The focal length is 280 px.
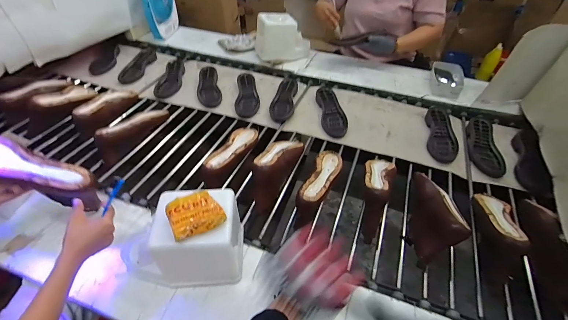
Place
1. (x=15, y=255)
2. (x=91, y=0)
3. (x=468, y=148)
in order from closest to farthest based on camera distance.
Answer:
(x=15, y=255) → (x=468, y=148) → (x=91, y=0)

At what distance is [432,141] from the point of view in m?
0.99

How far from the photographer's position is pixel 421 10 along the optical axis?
3.943ft

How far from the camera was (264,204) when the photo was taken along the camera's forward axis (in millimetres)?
770

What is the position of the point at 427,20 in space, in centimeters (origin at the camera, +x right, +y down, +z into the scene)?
(63.2, -61.2, 121.2)

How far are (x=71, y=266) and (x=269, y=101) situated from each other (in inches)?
31.83

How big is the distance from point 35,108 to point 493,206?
4.698ft

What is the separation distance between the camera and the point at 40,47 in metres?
1.06

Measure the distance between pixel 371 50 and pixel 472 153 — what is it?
61.7 cm

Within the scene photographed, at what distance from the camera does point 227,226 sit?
0.51m

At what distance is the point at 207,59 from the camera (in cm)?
136.4

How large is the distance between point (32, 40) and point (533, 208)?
175.3 cm

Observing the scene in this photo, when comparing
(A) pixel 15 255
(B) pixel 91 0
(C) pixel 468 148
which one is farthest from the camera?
(B) pixel 91 0

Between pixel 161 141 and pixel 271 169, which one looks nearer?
pixel 271 169

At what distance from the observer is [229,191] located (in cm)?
57.4

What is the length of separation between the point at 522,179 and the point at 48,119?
1.59m

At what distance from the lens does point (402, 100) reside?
118.3 centimetres

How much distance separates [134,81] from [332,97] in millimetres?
886

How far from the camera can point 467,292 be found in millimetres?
792

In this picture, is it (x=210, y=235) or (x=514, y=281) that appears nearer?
(x=210, y=235)

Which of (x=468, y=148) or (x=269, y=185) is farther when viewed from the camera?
(x=468, y=148)

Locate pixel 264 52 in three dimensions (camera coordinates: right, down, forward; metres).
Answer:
(-0.088, -0.493, 1.268)

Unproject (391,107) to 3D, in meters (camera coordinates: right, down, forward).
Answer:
(0.432, -0.210, 1.109)
